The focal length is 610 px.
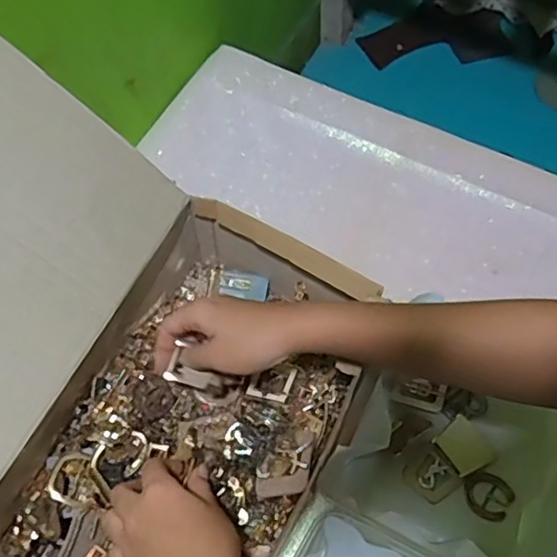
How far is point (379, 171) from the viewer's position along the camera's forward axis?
68.3cm

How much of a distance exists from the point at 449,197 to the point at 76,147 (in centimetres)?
38.3

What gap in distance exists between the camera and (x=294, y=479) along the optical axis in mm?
465

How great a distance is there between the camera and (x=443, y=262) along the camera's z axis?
64.6 cm

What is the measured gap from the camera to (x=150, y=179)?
0.528 metres

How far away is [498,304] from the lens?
0.398 metres

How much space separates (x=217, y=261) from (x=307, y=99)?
23.9cm

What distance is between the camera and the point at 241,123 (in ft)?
2.356

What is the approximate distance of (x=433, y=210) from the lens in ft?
2.176

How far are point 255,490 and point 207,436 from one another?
0.058 meters

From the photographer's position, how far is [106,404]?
523 millimetres

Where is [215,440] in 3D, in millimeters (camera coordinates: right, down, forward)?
(-48, 134, 496)

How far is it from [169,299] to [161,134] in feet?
0.697

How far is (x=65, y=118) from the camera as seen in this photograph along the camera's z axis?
0.497 m

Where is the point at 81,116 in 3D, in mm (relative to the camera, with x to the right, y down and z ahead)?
(-149, -123, 503)

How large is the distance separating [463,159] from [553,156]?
31.3 cm

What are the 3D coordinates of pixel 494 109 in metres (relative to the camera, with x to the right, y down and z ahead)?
(0.339, -0.258, 0.937)

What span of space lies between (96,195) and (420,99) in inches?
24.90
